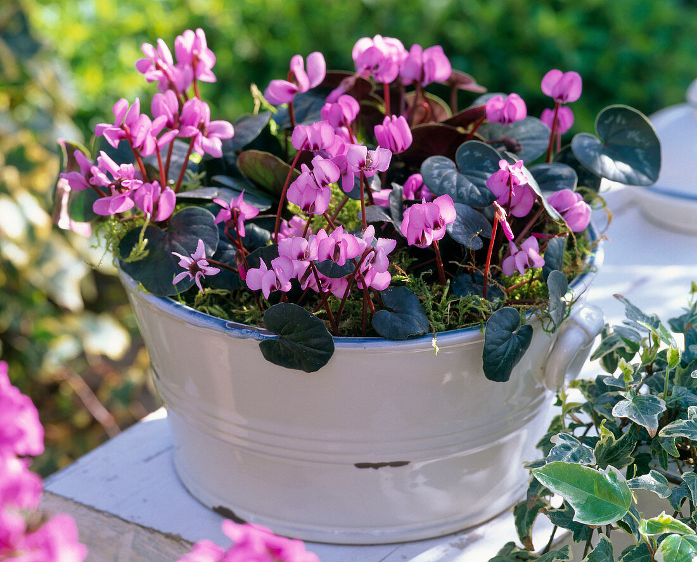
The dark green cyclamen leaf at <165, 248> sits 24.2 in from the camera.
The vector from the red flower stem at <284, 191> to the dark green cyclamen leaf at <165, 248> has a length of 3.0 in.
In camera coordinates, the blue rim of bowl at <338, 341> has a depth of 22.4 in.
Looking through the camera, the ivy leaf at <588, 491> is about 20.4 in away.
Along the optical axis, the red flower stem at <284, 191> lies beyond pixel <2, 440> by 6.7 in.
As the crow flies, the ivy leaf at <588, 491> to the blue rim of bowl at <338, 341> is 5.8 in.
